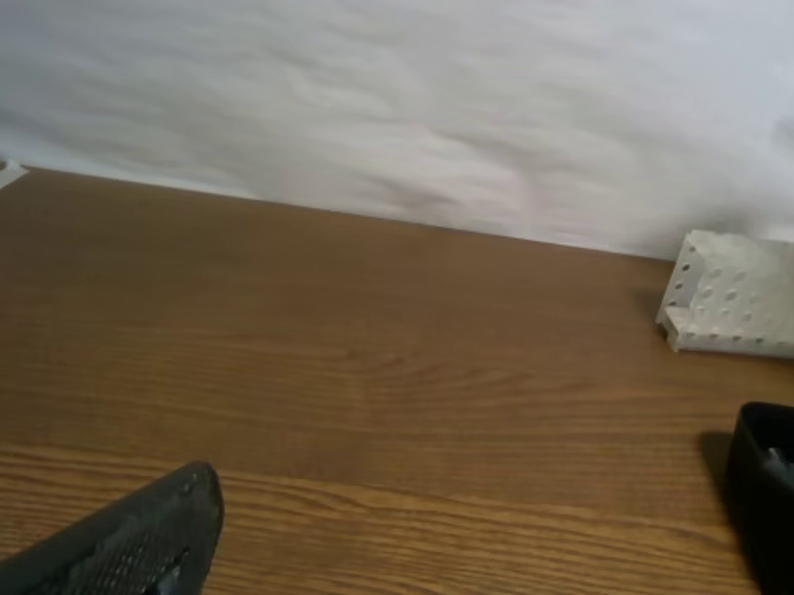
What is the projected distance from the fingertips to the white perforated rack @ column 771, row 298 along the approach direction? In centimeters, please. about 35.4 centimeters
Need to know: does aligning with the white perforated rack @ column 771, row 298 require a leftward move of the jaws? nope
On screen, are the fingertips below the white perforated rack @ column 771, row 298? yep
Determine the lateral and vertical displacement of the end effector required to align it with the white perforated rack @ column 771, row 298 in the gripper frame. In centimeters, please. 22.9 centimeters to the right / 13.0 centimeters down
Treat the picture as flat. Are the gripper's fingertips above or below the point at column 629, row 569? above
